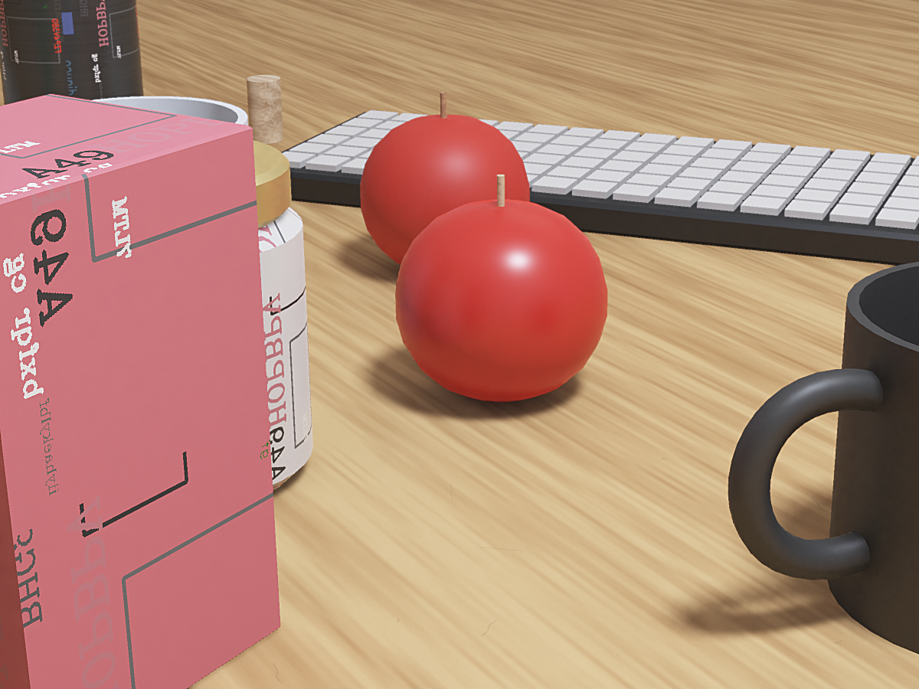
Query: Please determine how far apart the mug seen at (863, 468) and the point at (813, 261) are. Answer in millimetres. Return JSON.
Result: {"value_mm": 299}
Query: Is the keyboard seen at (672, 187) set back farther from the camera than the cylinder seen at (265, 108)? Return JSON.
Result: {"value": false}
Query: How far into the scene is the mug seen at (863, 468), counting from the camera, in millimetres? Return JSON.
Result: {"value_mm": 412}
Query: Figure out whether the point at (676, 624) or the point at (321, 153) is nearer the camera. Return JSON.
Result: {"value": "point at (676, 624)"}
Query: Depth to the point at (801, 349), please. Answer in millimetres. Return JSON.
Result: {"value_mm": 605}
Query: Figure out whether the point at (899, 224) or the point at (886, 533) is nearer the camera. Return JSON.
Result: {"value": "point at (886, 533)"}
